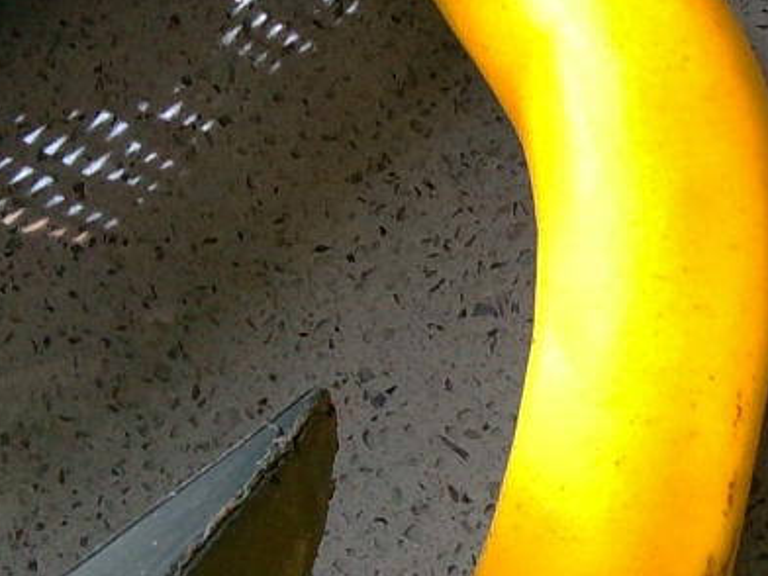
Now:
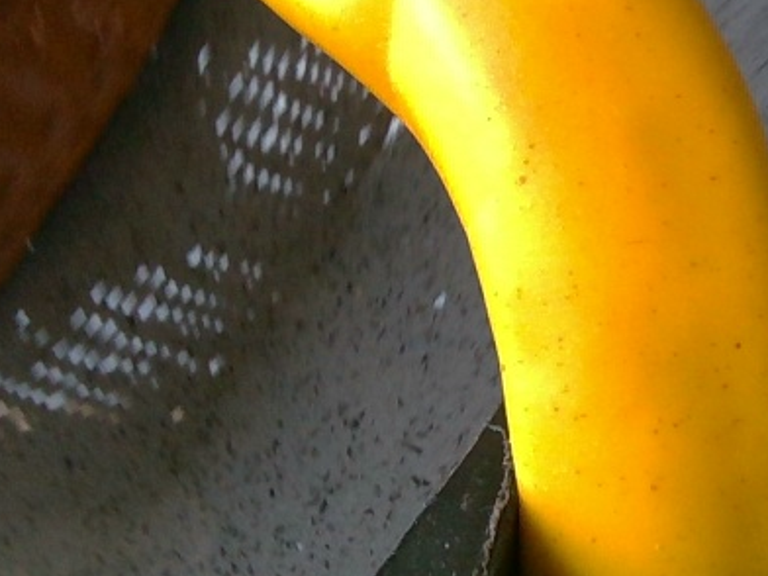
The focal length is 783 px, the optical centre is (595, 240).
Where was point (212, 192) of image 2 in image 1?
[219, 39]
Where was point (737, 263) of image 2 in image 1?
moved
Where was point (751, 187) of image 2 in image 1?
moved
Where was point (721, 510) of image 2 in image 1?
moved
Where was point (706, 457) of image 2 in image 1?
moved
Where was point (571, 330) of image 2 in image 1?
moved
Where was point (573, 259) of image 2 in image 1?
moved
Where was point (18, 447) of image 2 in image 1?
out of view
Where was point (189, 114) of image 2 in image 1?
out of view
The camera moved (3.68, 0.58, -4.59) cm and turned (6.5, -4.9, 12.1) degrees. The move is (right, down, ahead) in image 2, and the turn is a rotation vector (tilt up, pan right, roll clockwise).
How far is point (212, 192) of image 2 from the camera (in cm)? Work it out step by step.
Match in image 1: (219, 39)
Lens distortion: small
Corrected for the turn = (219, 39) rotated by (-6.5, 4.9, -12.1) degrees = (281, 208)
Disparity in x = 281 − 212 = 69 px
Pixels from centre = 281 − 595 = -314 px
Depth = (focal length × move right − pixels from centre × move ahead) ÷ disparity = (783 × 3.68 − (-314) × (-4.59)) ÷ 69 = (2881.44 − 1441.26) ÷ 69 = 1440.18 ÷ 69 = 20.9 cm
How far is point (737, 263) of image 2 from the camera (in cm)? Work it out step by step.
Match in image 1: it moved, so can't triangulate
Estimated depth ≈ 7.4 cm
